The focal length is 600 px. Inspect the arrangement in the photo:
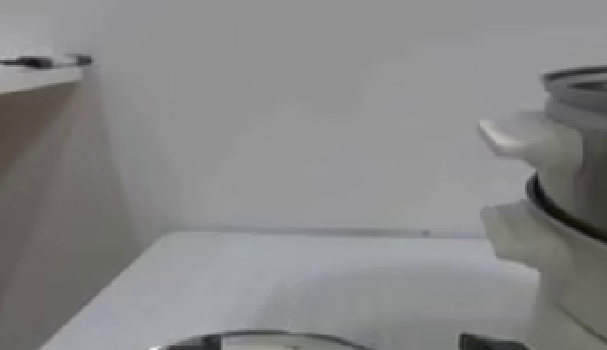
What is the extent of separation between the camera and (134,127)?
2.445 feet

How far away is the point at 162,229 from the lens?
0.773 m

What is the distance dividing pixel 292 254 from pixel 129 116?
10.53 inches

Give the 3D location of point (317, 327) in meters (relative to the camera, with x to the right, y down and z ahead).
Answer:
(0.013, 0.134, 0.516)

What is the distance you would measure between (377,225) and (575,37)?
1.004 feet

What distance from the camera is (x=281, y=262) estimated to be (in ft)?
2.166

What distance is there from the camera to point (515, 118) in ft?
1.170

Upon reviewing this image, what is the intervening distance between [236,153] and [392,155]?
0.189m

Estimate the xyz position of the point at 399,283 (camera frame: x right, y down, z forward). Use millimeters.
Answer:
(97, 110, 594)

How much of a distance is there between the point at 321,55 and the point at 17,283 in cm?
52.2

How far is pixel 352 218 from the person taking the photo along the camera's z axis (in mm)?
736

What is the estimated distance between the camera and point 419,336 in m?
0.494

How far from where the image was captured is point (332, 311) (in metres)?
0.542

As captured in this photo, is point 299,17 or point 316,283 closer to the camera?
point 316,283

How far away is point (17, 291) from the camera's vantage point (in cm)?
82.2

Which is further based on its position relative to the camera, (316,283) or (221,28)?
(221,28)

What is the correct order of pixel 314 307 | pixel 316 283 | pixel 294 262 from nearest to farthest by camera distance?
pixel 314 307, pixel 316 283, pixel 294 262

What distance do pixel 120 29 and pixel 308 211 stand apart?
313 mm

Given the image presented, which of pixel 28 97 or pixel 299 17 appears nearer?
pixel 299 17

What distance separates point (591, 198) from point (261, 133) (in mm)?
471

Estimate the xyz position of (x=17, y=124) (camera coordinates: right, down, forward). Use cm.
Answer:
(-36.4, -6.4, 76.3)

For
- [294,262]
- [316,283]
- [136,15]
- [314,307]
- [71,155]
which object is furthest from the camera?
[71,155]

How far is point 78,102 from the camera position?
2.449 ft
